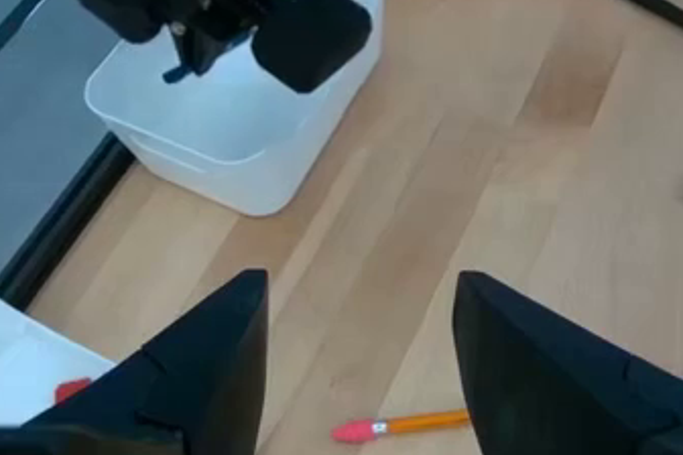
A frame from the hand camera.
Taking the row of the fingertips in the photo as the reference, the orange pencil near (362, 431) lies below it.
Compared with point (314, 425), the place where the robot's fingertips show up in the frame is higher.
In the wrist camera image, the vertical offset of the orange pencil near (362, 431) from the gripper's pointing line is 19 centimetres down.
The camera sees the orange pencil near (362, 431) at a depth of 37 centimetres.
